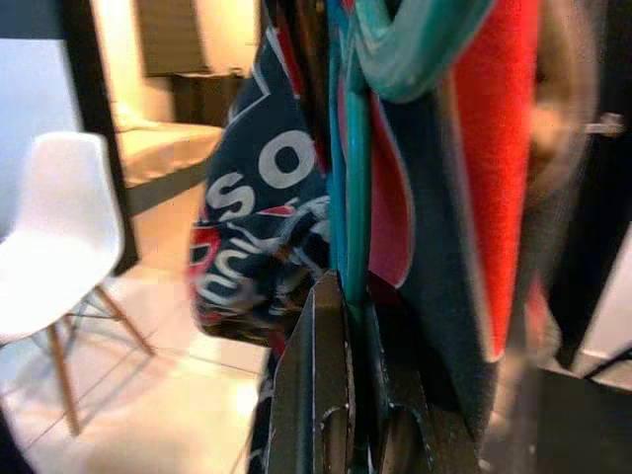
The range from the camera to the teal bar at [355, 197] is 8.0 cm.
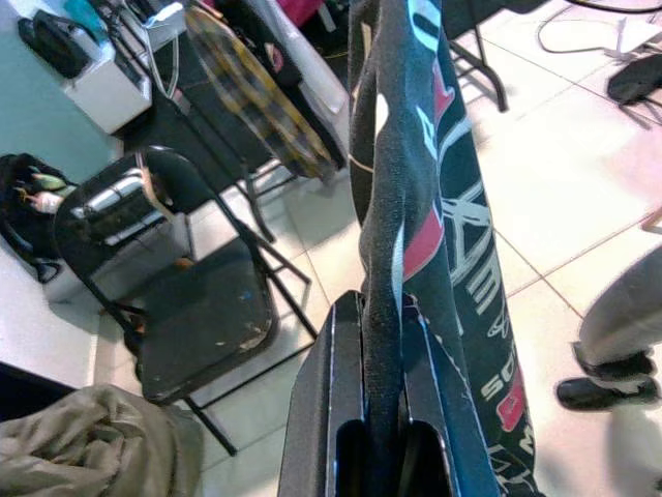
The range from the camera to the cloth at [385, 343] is 7.3 cm.
